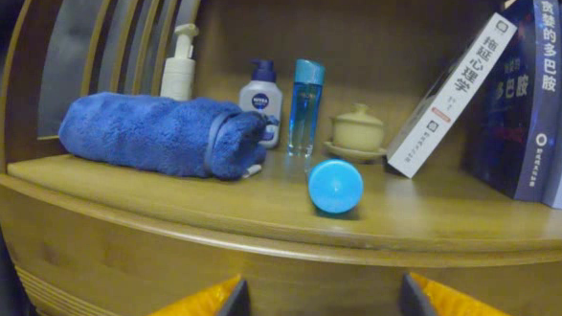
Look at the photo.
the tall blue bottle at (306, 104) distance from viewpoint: 403 mm
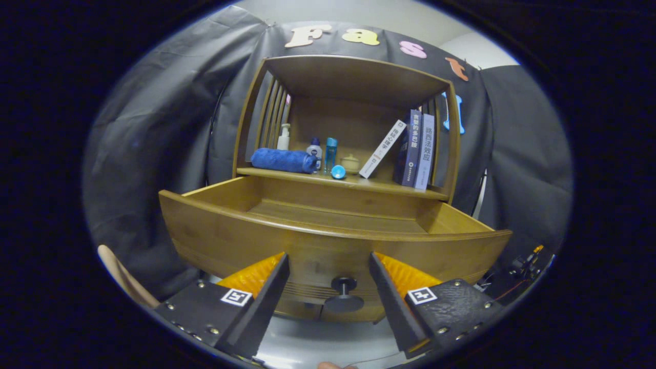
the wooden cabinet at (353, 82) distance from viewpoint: 459 mm
